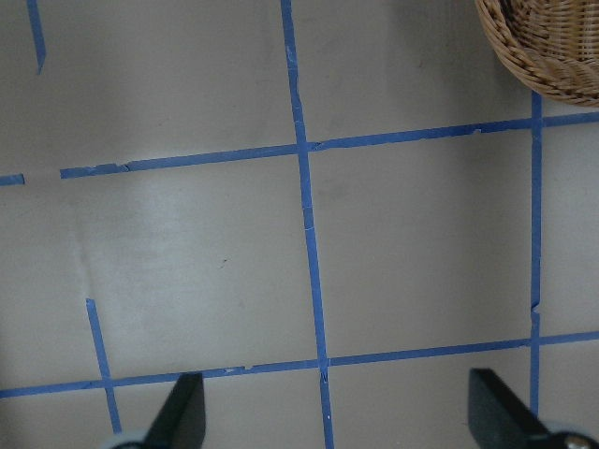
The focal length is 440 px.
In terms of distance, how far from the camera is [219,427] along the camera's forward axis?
19.90 inches

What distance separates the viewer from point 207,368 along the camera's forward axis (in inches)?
19.28

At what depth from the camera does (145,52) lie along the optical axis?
421mm

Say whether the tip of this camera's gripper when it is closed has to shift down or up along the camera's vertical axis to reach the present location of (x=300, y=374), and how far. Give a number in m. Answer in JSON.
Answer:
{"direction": "down", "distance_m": 0.112}

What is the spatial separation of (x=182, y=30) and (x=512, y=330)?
18.35 inches

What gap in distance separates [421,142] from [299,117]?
12.6 centimetres

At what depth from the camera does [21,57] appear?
422 mm

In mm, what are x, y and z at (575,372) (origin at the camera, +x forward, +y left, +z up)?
(493, -312, -169)

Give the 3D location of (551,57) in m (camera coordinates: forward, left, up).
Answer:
(0.408, -0.236, 0.158)

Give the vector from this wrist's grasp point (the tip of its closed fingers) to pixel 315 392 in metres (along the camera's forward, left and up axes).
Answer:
(0.336, -0.005, -0.134)

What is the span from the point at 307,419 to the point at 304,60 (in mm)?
394

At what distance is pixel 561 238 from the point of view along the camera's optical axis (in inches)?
18.12

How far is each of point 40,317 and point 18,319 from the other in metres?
0.03

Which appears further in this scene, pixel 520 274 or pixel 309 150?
pixel 520 274

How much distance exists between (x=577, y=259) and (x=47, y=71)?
22.73 inches

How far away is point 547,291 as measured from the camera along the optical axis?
473 millimetres

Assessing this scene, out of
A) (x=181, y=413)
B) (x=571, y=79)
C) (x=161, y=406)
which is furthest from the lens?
(x=161, y=406)

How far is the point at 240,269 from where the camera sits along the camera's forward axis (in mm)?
466

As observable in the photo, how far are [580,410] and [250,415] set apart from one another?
384mm

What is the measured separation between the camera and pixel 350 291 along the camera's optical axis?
1.546 ft

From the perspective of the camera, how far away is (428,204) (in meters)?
0.45

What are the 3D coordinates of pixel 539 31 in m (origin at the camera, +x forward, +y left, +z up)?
(0.406, -0.223, 0.181)

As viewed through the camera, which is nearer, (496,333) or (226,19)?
(226,19)

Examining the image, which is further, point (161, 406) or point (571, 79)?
point (161, 406)

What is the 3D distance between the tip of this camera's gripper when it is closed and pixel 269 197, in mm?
306

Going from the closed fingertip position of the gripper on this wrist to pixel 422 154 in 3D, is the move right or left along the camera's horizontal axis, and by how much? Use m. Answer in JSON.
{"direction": "right", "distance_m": 0.111}

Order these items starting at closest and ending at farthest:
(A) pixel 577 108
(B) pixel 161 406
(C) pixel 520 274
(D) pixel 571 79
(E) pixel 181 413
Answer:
(E) pixel 181 413, (D) pixel 571 79, (A) pixel 577 108, (C) pixel 520 274, (B) pixel 161 406
